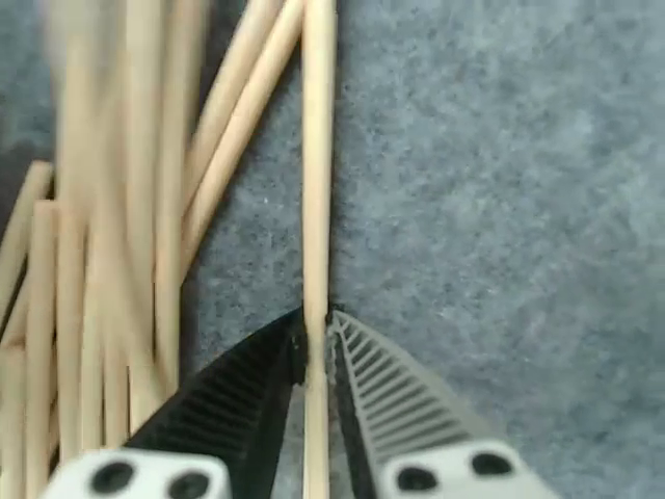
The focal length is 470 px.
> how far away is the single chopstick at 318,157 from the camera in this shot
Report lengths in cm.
10.0 centimeters
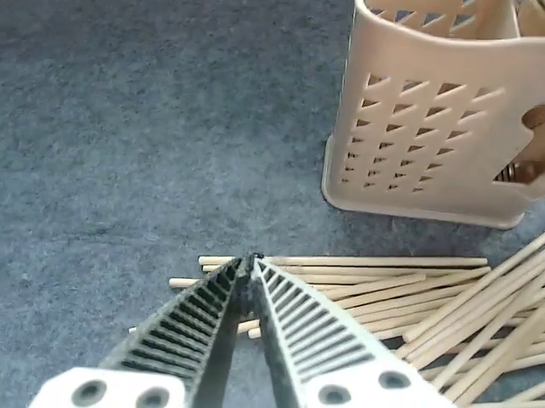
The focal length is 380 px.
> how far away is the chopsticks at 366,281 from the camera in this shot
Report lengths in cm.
24.6 centimeters
